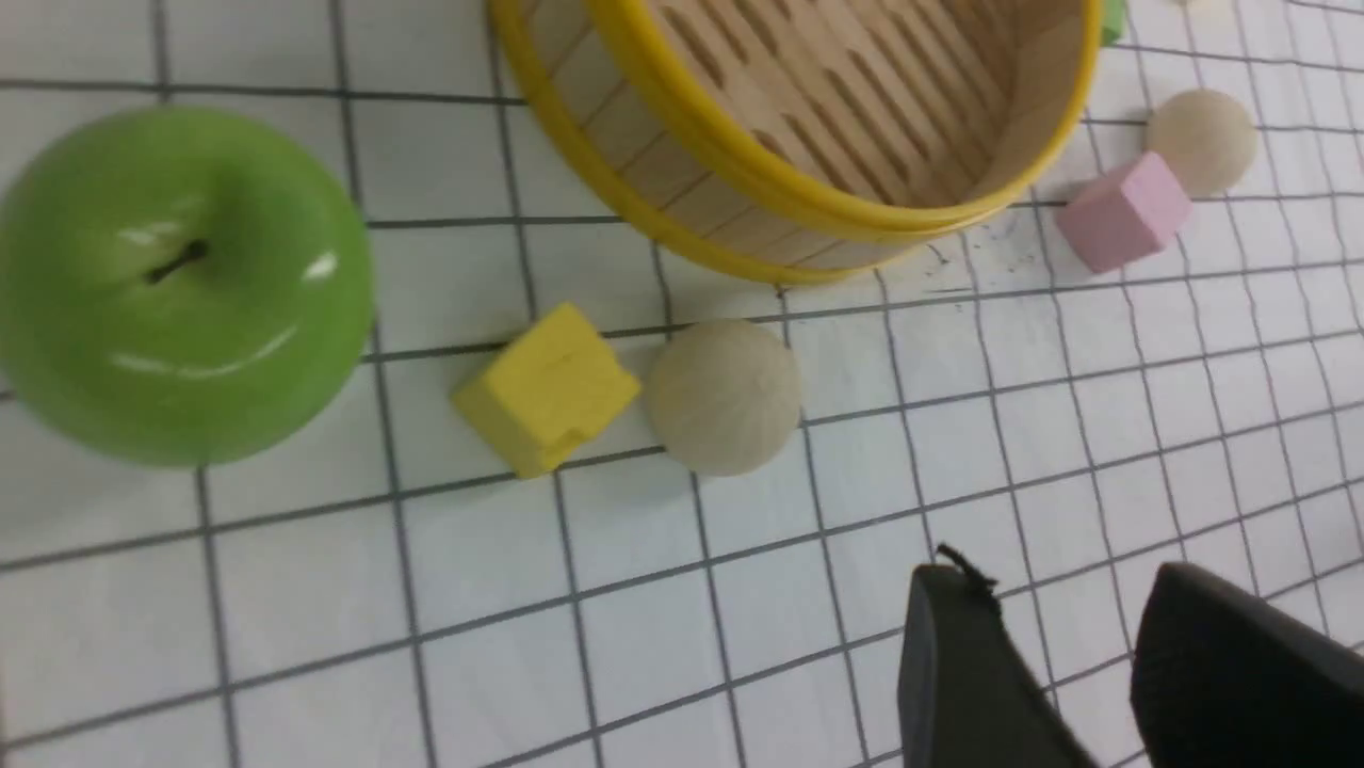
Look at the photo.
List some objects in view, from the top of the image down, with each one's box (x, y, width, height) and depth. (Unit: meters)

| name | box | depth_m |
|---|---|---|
| round wooden basket | [490, 0, 612, 283] | 0.323 |
| beige round object | [1146, 90, 113, 107] | 0.445 |
| green apple | [0, 107, 373, 358] | 0.196 |
| pink cube | [1056, 151, 136, 122] | 0.406 |
| yellow cube | [452, 304, 188, 175] | 0.267 |
| beige round object | [645, 320, 156, 156] | 0.298 |

